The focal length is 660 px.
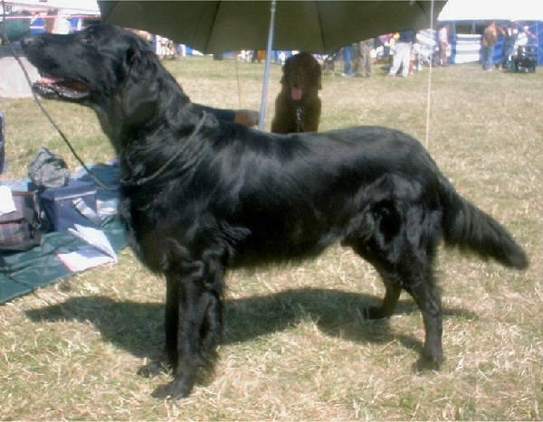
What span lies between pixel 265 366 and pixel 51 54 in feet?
6.29

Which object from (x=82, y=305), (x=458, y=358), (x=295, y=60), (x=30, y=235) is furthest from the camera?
(x=295, y=60)

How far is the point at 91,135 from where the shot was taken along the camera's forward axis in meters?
9.58

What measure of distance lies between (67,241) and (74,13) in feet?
31.5

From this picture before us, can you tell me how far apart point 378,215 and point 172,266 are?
1.10 m

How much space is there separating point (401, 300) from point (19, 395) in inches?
95.6

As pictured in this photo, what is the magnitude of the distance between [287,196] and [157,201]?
0.64 m

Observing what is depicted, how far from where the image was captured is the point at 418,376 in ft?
11.3

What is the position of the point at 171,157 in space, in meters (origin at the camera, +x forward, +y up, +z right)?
(3.10, 0.25, -0.47)

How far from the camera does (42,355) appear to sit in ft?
11.7

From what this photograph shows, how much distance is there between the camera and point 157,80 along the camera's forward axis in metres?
3.05

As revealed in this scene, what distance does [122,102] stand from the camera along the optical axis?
303 cm

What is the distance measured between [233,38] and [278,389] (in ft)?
14.2

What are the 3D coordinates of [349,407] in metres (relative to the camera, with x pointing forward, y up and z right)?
(3.17, -0.95, 0.38)

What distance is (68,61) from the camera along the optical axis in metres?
2.99

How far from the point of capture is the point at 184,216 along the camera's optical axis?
3123mm

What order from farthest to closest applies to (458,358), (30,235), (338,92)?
1. (338,92)
2. (30,235)
3. (458,358)

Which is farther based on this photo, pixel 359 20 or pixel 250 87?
pixel 250 87

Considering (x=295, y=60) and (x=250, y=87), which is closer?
(x=295, y=60)

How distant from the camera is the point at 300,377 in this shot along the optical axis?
3.45 meters

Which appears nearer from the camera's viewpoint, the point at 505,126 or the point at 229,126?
the point at 229,126

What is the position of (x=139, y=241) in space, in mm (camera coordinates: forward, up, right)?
(3207, -150, -642)

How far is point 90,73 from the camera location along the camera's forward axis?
9.84 ft
